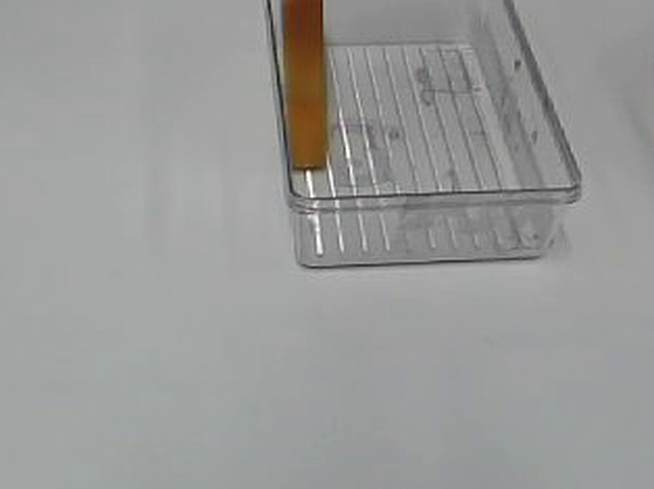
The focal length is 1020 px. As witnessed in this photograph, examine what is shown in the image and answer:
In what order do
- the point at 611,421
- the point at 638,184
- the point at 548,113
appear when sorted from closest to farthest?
the point at 611,421 → the point at 548,113 → the point at 638,184

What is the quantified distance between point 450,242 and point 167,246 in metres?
0.133

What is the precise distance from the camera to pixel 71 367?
430mm

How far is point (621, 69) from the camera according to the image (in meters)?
0.598

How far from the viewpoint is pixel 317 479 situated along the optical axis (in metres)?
0.401

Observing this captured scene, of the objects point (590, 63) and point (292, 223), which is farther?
point (590, 63)

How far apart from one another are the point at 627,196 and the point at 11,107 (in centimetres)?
32.3

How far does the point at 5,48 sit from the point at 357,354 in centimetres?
28.2

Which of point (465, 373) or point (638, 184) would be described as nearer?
point (465, 373)

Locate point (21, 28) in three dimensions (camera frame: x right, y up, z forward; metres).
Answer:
(-0.175, 0.124, 0.591)

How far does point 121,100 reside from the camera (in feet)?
1.811

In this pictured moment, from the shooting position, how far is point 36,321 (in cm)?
44.6

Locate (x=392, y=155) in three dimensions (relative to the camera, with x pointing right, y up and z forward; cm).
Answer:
(3.4, 4.7, 53.7)

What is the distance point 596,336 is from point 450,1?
22.4 cm

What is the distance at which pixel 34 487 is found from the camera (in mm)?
390

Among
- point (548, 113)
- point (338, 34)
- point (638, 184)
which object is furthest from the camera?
point (338, 34)

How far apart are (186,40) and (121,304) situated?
0.200 meters

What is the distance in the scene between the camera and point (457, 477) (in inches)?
15.98

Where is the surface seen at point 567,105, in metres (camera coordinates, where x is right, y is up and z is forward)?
(0.133, 0.077, 0.574)

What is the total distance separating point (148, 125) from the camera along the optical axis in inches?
21.27

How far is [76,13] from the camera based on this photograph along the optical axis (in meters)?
0.604

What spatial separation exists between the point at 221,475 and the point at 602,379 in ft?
0.555
